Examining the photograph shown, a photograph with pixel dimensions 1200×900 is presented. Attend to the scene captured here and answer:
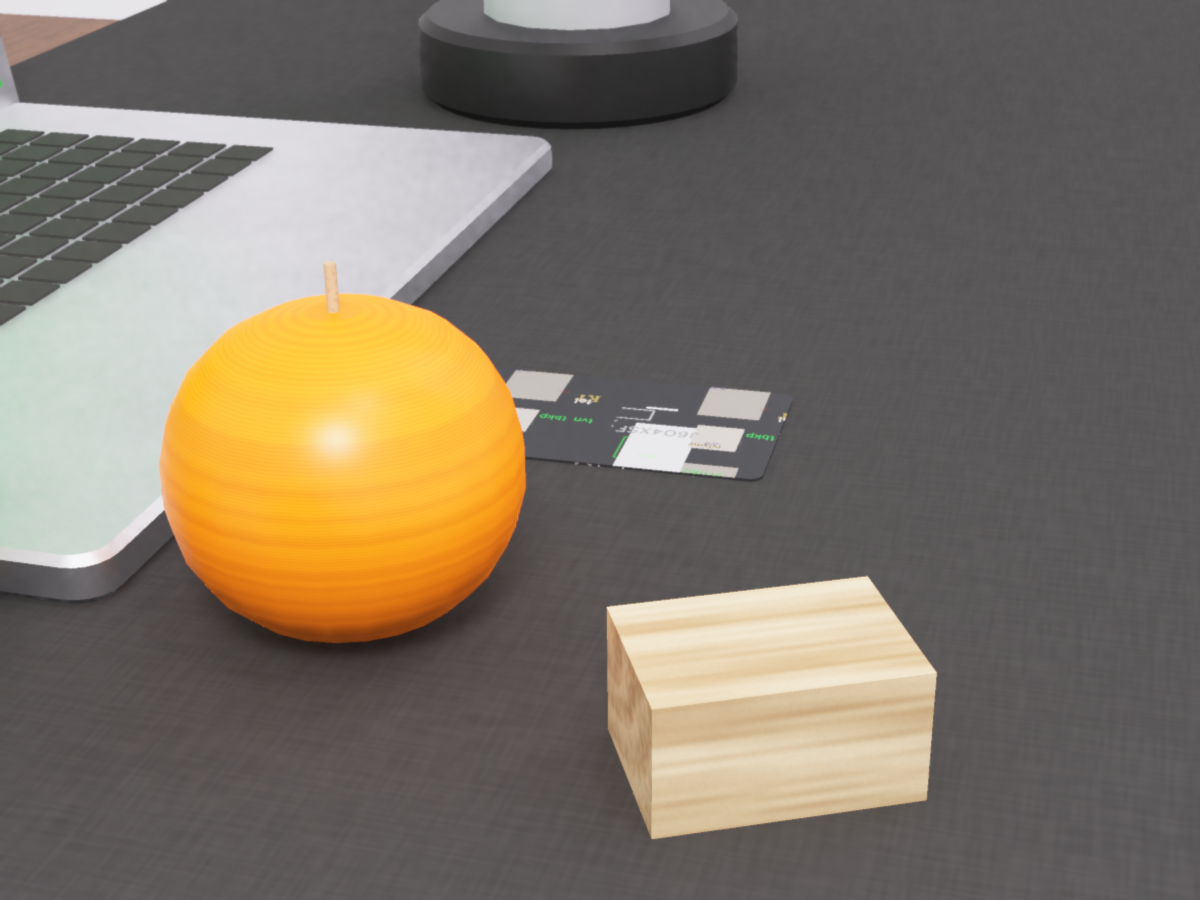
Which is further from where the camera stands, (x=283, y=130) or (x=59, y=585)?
(x=283, y=130)

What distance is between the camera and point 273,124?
28.22 inches

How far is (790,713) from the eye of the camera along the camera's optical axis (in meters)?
0.32

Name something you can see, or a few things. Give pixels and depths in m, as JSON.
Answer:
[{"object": "block", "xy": [767, 705], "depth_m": 0.320}]

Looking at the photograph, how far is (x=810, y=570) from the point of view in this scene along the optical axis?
0.41 metres

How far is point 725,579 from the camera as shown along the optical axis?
0.41 m

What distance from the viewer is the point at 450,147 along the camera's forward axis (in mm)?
685

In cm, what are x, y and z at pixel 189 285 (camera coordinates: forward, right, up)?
(55.3, -12.3, 4.9)

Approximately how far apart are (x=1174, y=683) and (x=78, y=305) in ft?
1.07

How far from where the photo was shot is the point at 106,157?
0.67 metres

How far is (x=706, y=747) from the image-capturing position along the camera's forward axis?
1.053ft

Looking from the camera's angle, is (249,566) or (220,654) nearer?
(249,566)

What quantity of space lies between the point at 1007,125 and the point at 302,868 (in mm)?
522

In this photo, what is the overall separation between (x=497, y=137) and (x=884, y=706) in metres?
0.41

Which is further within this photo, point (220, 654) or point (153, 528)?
point (153, 528)

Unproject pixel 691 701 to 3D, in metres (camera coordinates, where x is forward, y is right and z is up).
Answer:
(0.317, 0.016, -0.043)

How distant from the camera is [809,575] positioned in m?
0.41

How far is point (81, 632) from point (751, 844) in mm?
156
